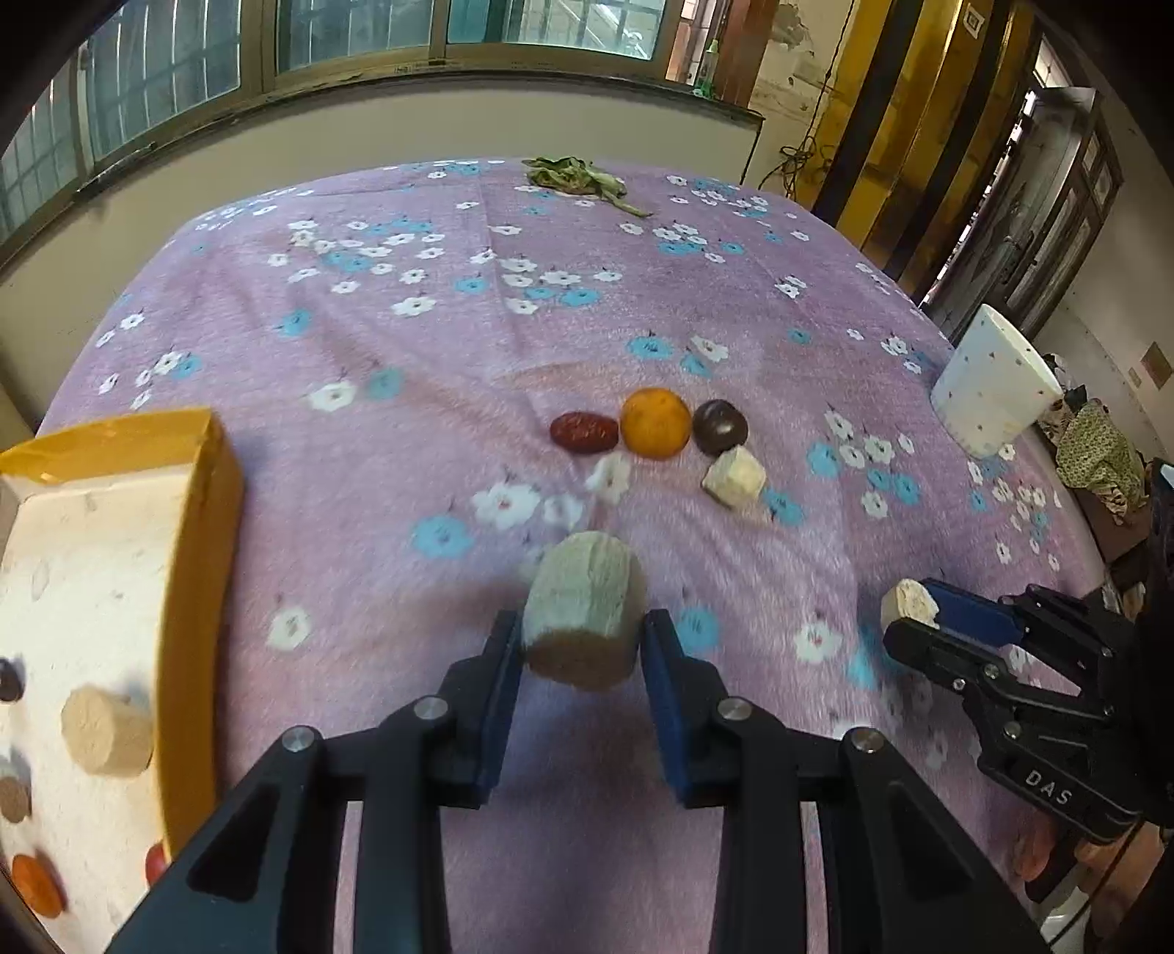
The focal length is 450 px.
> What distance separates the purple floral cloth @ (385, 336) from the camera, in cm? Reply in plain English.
The depth of the purple floral cloth @ (385, 336) is 22.4 cm.
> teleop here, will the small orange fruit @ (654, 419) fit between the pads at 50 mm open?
Yes
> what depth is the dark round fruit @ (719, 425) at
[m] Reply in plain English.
From the viewpoint of this photo, the dark round fruit @ (719, 425) is 0.199 m away.
